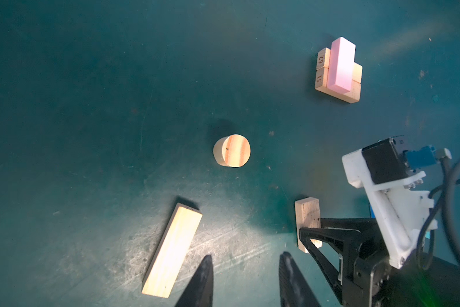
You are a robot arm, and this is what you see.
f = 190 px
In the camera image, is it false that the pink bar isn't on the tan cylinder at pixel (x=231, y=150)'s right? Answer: yes
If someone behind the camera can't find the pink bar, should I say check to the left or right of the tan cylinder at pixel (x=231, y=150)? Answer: right
